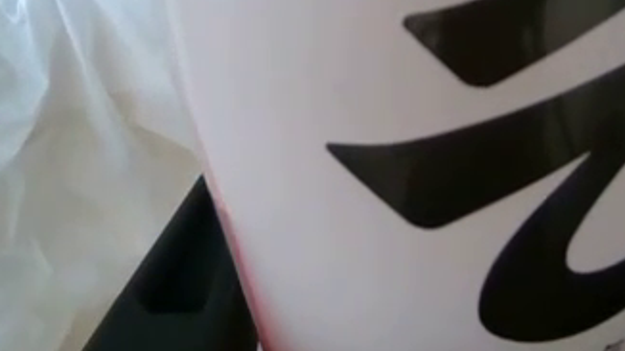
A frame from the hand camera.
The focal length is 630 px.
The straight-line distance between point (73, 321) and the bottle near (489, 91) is 152 mm.
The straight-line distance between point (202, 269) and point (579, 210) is 54 mm.
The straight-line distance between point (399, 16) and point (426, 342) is 37 mm.
